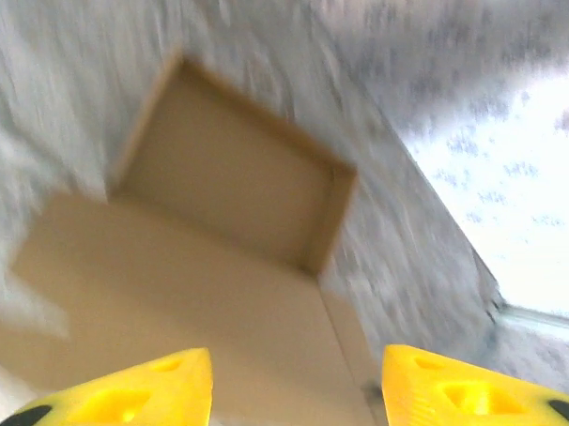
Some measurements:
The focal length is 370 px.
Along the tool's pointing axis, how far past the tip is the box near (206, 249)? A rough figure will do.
About 29cm

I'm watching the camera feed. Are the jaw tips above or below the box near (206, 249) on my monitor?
Below

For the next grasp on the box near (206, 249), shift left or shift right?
Left

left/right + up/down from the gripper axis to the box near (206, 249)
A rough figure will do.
10cm left / 13cm down

